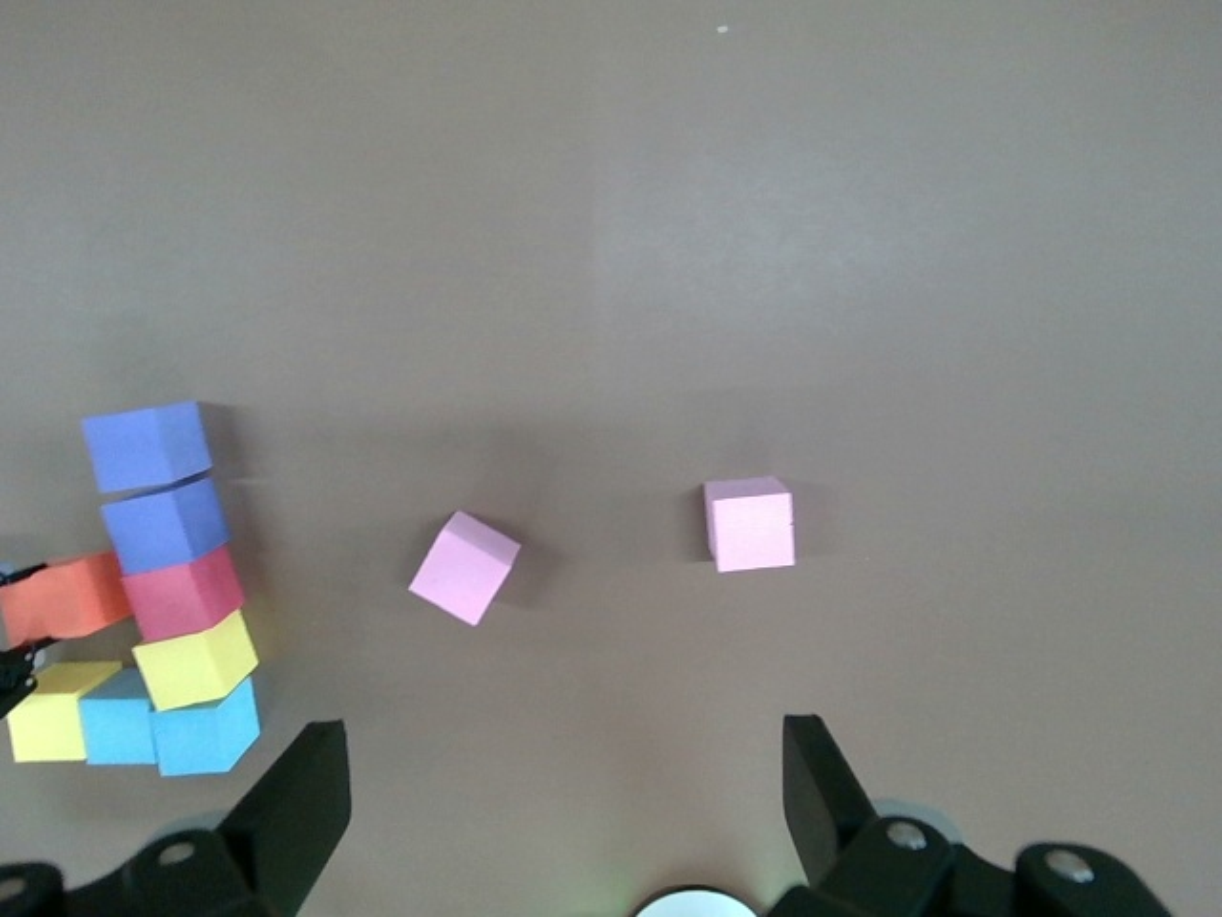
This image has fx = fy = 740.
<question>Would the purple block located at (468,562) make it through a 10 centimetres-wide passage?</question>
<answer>Yes.</answer>
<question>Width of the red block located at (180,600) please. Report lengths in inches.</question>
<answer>2.3 inches.</answer>
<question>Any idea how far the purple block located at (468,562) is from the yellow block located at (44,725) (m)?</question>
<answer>0.402 metres.</answer>
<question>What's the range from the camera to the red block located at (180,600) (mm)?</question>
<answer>605 millimetres.</answer>
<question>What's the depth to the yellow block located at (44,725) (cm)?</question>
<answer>63.0 centimetres.</answer>
